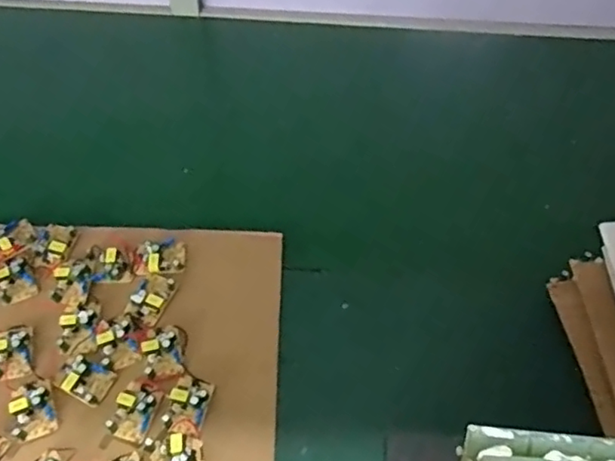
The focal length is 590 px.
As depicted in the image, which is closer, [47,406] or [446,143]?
[47,406]

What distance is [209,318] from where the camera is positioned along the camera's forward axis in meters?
0.587

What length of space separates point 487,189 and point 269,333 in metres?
0.409

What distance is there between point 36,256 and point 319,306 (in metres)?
0.295

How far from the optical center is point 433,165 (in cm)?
81.9

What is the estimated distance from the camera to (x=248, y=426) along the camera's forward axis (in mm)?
535

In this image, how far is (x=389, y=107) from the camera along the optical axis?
80.5 cm

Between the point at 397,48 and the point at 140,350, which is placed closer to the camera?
the point at 140,350

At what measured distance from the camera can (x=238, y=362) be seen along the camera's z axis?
22.28 inches

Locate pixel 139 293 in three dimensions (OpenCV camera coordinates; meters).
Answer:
(-0.168, 0.064, 0.589)

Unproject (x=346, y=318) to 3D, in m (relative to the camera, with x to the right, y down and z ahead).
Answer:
(0.040, 0.088, 0.592)

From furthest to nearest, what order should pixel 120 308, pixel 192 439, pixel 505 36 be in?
1. pixel 505 36
2. pixel 120 308
3. pixel 192 439

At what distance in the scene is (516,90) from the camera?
799 millimetres

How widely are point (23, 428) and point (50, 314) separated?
0.109m

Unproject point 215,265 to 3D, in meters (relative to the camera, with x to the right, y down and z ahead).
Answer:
(-0.097, 0.036, 0.615)

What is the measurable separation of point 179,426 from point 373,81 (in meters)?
0.518

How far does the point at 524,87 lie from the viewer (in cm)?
79.7

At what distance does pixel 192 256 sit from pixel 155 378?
133mm

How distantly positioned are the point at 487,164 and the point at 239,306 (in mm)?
427

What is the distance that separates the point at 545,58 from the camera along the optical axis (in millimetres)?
786

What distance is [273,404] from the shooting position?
54.9 centimetres

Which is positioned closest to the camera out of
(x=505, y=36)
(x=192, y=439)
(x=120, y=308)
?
(x=192, y=439)

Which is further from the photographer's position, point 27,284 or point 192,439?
point 27,284
